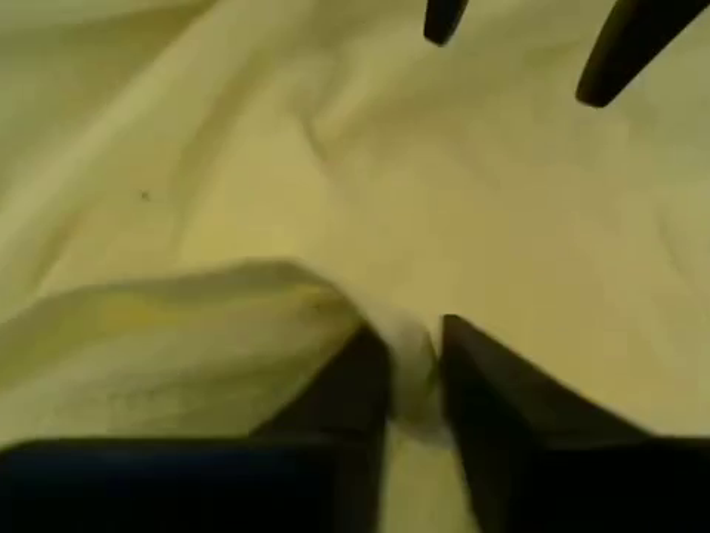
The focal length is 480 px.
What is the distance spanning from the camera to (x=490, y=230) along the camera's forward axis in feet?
0.460

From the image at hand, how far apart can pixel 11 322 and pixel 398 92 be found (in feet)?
0.362

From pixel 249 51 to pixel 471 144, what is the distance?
68mm

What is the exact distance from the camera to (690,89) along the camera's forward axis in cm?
17.7

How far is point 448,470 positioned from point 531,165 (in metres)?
0.093

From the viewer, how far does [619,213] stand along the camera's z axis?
155 millimetres

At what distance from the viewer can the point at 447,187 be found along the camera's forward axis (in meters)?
0.139

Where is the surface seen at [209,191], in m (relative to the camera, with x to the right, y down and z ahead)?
(-0.035, -0.018, 0.117)

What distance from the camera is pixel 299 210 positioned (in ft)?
0.395

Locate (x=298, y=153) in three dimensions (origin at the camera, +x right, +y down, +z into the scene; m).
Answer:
(-0.015, -0.029, 0.124)

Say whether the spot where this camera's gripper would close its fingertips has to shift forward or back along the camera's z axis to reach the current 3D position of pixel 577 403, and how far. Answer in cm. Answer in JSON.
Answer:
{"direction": "back", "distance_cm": 4.4}

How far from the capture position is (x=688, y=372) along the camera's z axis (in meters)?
0.151

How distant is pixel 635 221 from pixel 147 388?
153 mm

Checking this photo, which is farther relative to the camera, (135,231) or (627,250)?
(627,250)

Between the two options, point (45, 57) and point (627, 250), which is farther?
point (627, 250)

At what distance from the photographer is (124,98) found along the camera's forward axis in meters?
0.113

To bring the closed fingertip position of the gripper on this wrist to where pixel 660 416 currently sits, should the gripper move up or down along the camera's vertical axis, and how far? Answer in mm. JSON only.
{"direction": "down", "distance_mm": 28}

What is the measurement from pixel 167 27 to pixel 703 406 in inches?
7.67

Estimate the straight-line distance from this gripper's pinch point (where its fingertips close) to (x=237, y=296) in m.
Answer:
0.042

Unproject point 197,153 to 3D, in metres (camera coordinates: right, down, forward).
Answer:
(-0.039, -0.028, 0.119)

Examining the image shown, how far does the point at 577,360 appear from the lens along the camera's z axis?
0.142m

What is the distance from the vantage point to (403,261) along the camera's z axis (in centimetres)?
12.9

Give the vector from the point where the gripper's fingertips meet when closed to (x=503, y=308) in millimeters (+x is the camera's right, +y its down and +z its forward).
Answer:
(30, -7, 29)

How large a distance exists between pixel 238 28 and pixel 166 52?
20 mm
